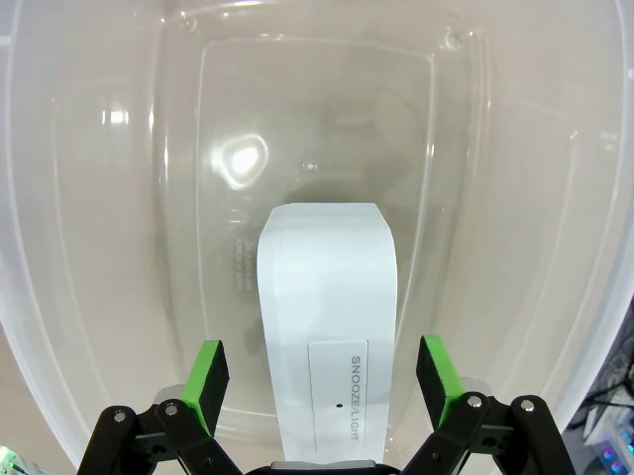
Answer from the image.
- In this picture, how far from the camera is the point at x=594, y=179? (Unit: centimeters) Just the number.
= 15.0
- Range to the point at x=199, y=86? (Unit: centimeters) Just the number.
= 16.1
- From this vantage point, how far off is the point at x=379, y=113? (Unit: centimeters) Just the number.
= 16.3
